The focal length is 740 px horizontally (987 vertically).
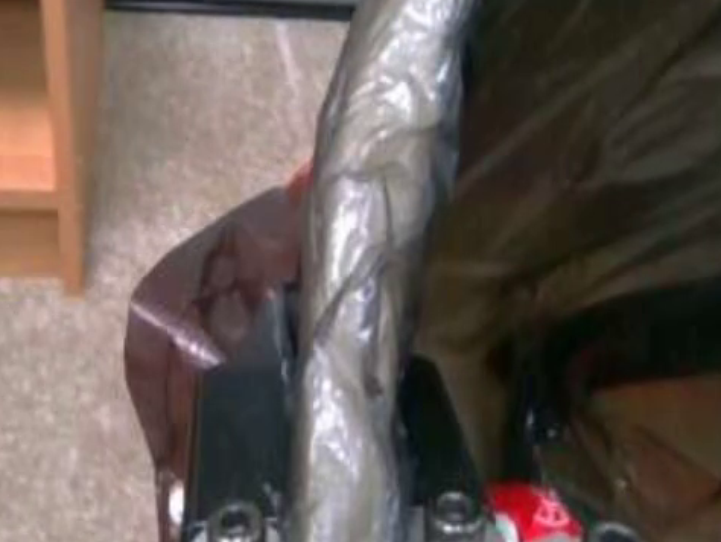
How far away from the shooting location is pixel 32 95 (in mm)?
515

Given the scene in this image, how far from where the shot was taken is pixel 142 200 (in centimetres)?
56.6

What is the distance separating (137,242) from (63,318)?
0.257 feet

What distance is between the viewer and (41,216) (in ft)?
1.560

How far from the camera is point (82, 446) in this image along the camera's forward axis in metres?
0.426

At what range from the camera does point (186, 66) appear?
68.5 centimetres

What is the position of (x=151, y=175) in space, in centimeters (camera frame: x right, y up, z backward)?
(-16.5, 5.7, -58.4)

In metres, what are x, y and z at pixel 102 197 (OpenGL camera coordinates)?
(-0.197, 0.043, -0.559)

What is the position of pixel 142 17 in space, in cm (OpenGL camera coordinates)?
(-21.2, 18.6, -72.1)

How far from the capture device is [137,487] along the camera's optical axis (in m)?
0.419

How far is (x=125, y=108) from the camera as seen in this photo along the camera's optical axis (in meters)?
0.629

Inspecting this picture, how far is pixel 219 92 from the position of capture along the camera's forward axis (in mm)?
671

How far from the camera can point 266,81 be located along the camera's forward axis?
0.695 metres

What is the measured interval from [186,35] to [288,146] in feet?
0.519
